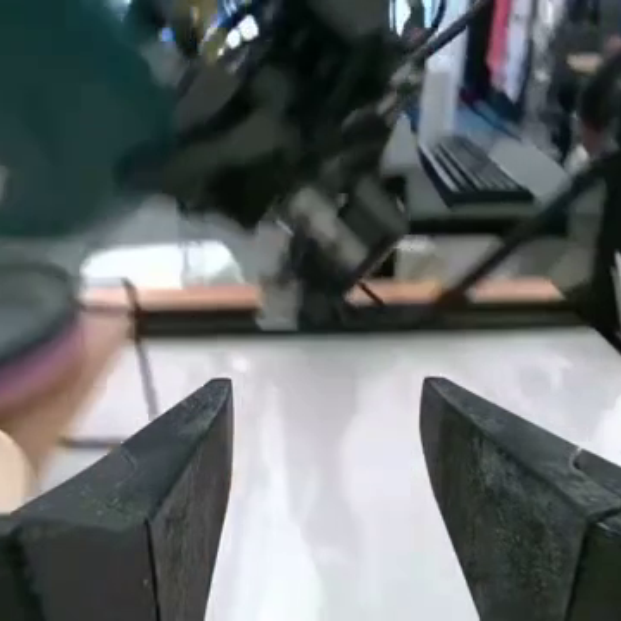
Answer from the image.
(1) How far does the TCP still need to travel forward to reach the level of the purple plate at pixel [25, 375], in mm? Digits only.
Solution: 213
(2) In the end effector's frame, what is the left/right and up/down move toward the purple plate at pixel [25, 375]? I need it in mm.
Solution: 167 to the left, 96 down
